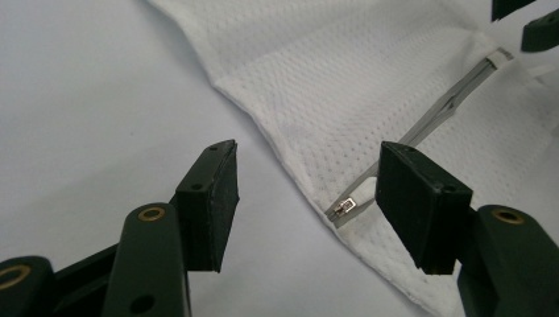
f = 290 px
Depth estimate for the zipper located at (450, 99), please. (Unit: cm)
roughly 24.0 centimetres
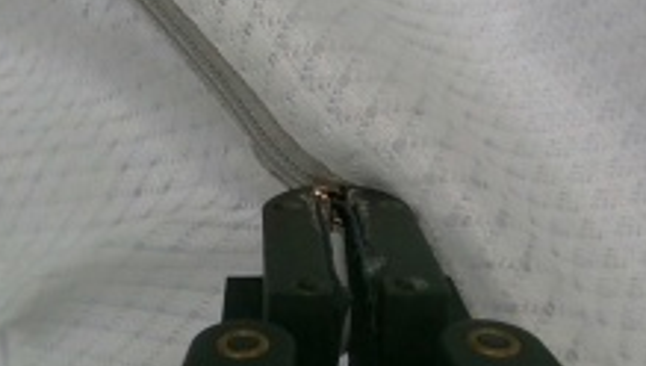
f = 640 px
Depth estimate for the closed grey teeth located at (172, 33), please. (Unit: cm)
roughly 12.9 centimetres
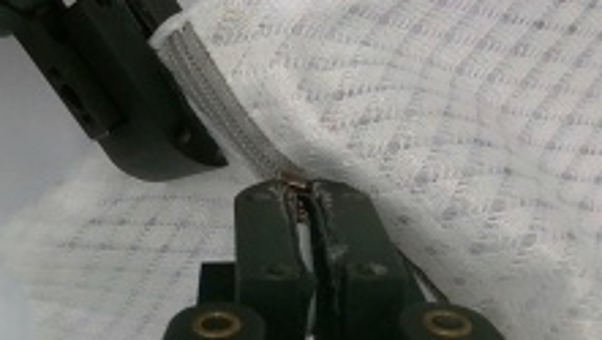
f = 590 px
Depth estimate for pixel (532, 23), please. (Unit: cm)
roughly 14.8 centimetres
